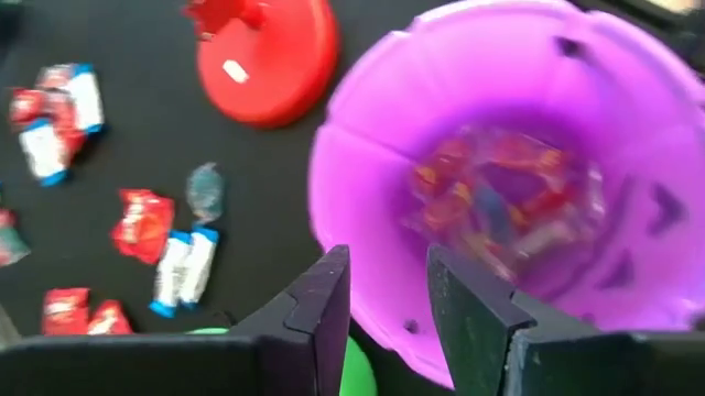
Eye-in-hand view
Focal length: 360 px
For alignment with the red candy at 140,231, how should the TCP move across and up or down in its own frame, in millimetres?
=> 268 mm left / 127 mm down.
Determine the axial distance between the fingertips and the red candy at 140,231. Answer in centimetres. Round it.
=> Approx. 28 cm.
